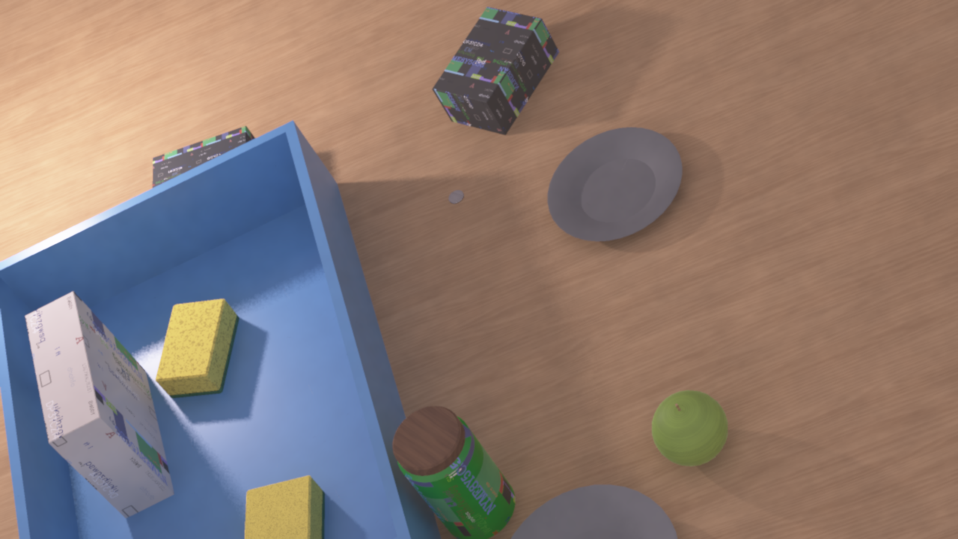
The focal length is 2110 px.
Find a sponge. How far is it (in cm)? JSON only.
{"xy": [197, 349], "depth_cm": 234.4}
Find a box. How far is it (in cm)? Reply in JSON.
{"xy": [98, 406], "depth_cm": 217.9}
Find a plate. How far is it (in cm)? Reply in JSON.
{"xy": [614, 184], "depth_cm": 230.7}
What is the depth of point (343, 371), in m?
2.298
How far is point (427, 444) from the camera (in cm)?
201.2
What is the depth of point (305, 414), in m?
2.283
